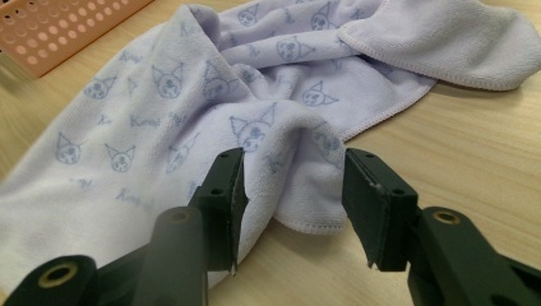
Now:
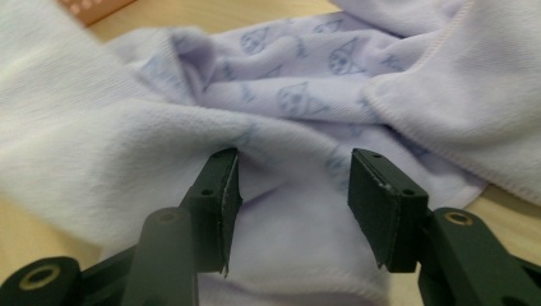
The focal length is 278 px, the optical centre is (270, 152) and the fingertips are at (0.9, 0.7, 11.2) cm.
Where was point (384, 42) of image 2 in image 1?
[351, 1]
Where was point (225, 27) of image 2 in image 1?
[221, 8]
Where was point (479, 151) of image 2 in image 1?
[424, 56]
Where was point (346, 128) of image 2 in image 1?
[330, 63]
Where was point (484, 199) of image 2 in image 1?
[432, 93]
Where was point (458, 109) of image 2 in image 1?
[407, 30]
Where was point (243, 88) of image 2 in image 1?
[249, 47]
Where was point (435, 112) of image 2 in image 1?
[391, 36]
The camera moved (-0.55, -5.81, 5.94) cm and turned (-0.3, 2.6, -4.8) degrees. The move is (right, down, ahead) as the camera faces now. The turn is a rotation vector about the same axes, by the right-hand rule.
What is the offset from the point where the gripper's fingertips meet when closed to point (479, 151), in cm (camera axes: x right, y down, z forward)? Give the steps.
Match in image 1: (424, 56)
Lens distortion: small
Corrected for the turn = (424, 56) rotated by (0.3, -2.6, 4.8) degrees = (415, 69)
Shift in y = 69 - 151 = -82 px
Pixels from centre = 69 - 152 = -83 px
Depth = (focal length · move down - pixels from centre · move ahead) / shift = (278 · (-5.81) - (-83) · 5.94) / (-82) = (-1615.18 - (-493.02)) / (-82) = -1122.16 / (-82) = 13.7 cm
Right of the camera = (x - centre x) · depth / focal length = (479 - 270) · 13.7 / 278 = 10.3 cm
Down from the camera = (y - centre y) · depth / focal length = (151 - 152) · 13.7 / 278 = 0.0 cm
From the fingertips = (right, down, depth) - fingertips = (10.3, 0.0, 13.7) - (0.9, 0.7, 11.2) = (9.4, -0.7, 2.5) cm
Between the fingers? no
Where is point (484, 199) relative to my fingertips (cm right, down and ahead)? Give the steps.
Match in image 1: (432, 93)
Lens distortion: small
Corrected for the turn = (432, 93) rotated by (0.3, -2.6, 4.8) degrees = (420, 106)
Shift in y = 106 - 199 = -93 px
Pixels from centre = 106 - 152 = -46 px
Depth = (focal length · move down - pixels from centre · move ahead) / shift = (278 · (-5.81) - (-46) · 5.94) / (-93) = (-1615.18 - (-273.24)) / (-93) = -1341.94 / (-93) = 14.4 cm
Right of the camera = (x - centre x) · depth / focal length = (484 - 270) · 14.4 / 278 = 11.1 cm
Down from the camera = (y - centre y) · depth / focal length = (199 - 152) · 14.4 / 278 = 2.4 cm
From the fingertips = (right, down, depth) - fingertips = (11.1, 2.4, 14.4) - (0.9, 0.7, 11.2) = (10.2, 1.7, 3.2) cm
Between the fingers? no
